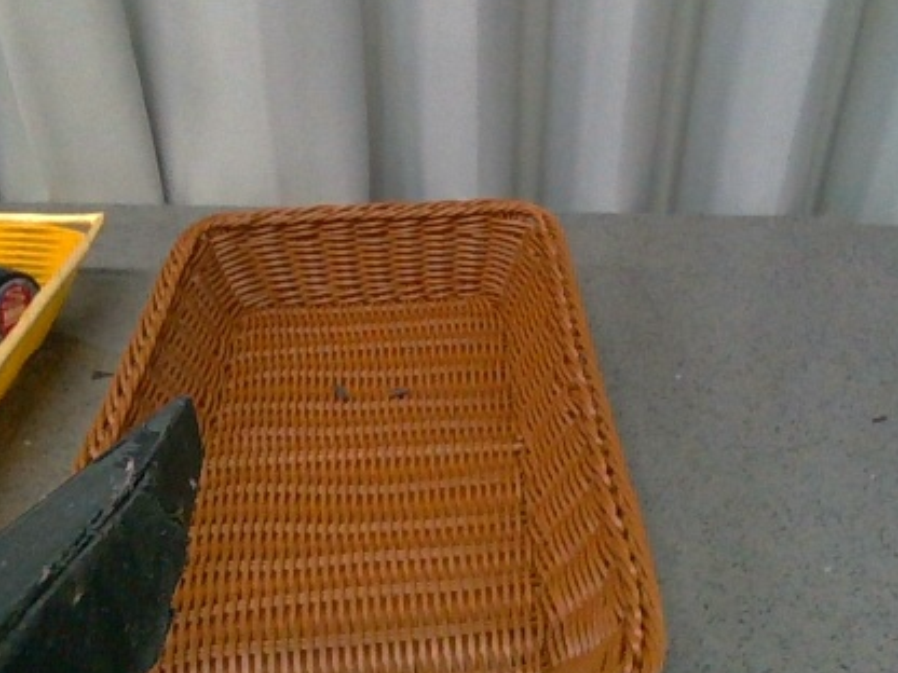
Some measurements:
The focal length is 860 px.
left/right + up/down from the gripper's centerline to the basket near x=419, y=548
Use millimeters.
Left by 31 mm / down by 260 mm
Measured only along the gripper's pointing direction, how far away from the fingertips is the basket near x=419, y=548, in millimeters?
194 mm
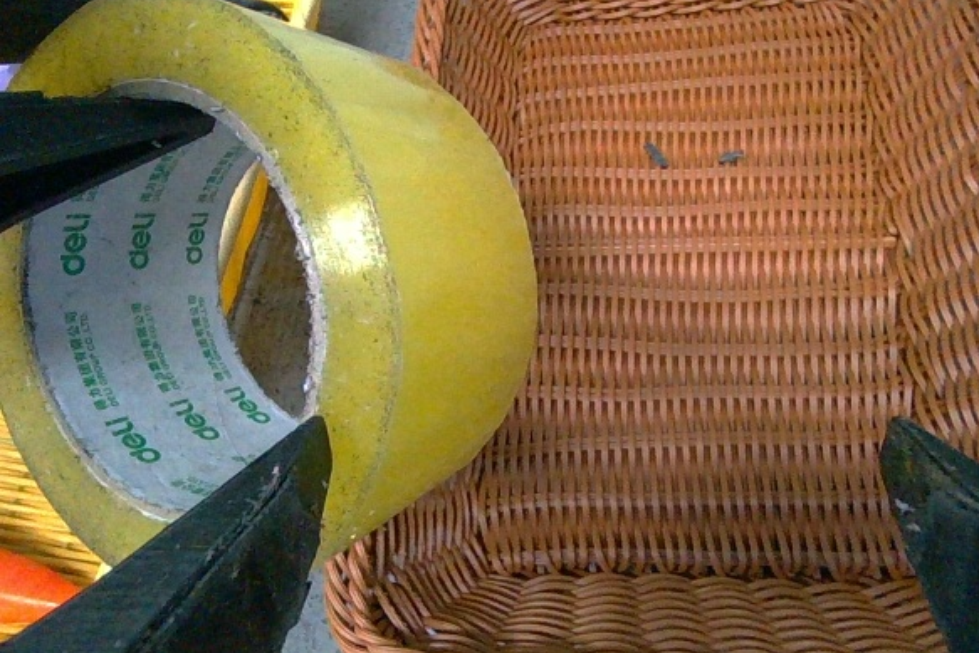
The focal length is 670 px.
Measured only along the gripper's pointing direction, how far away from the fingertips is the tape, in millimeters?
38 mm
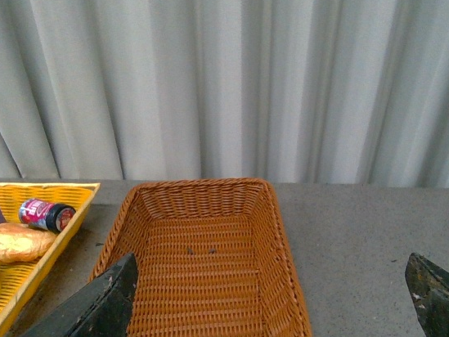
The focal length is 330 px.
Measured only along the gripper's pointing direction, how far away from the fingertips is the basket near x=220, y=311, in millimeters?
193 mm
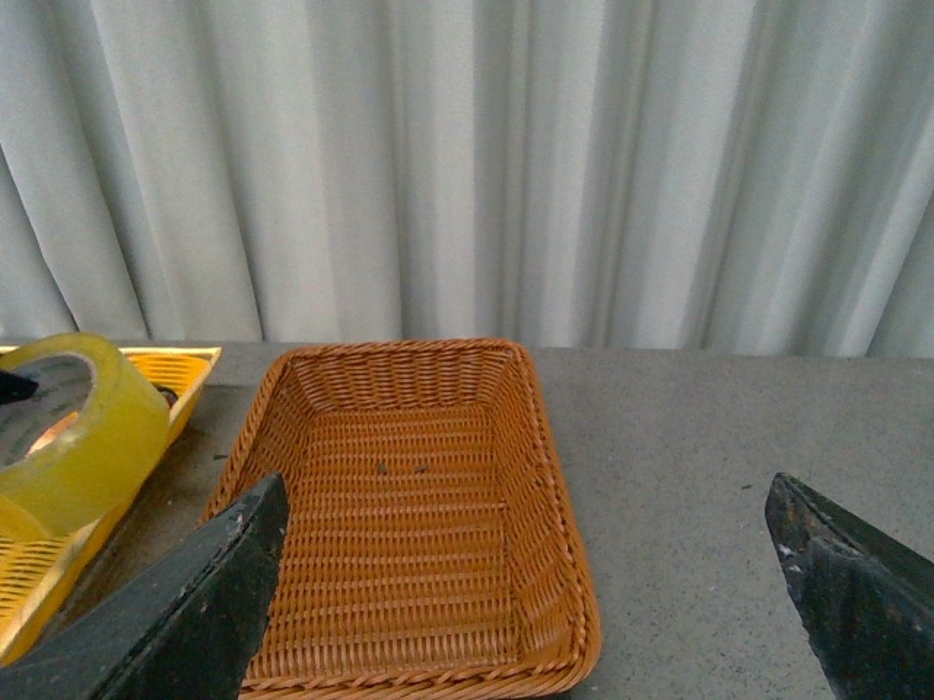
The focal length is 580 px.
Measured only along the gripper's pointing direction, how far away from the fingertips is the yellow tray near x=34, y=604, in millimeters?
144 mm
